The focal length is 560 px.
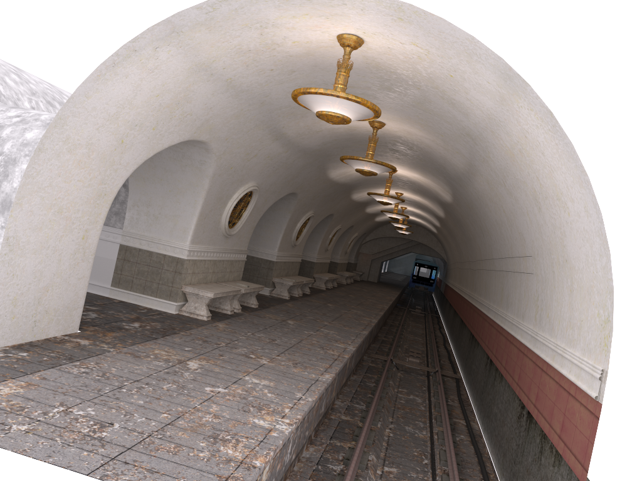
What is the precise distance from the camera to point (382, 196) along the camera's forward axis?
555 inches

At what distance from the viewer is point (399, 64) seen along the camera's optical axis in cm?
645

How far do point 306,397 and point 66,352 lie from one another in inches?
105

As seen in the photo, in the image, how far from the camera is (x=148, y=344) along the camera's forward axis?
23.5 feet

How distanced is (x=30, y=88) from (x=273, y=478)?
29.0ft

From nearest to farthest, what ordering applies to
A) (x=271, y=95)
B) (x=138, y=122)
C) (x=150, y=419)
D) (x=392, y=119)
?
(x=150, y=419) → (x=138, y=122) → (x=271, y=95) → (x=392, y=119)

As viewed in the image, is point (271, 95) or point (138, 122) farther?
point (271, 95)

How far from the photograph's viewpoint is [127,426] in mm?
4404

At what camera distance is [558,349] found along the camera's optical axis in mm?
5940

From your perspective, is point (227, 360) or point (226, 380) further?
point (227, 360)

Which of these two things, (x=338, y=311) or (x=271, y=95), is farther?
(x=338, y=311)

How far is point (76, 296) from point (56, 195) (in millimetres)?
1437

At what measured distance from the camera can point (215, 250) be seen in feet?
35.9

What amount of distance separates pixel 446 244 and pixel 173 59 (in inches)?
928

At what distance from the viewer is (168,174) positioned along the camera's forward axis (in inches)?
374

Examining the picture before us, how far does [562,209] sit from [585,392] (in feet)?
5.92

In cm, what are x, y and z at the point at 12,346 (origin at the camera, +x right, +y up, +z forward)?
(-325, -111, 585)

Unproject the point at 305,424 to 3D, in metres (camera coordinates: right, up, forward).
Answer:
(-0.17, -1.96, 5.92)

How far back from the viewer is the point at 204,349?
7.53 m

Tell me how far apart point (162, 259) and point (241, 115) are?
10.3ft

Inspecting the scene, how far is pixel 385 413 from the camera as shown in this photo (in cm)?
1021

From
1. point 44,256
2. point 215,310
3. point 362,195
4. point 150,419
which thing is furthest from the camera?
point 362,195

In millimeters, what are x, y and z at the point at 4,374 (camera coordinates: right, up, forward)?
(-2824, -1201, 4964)
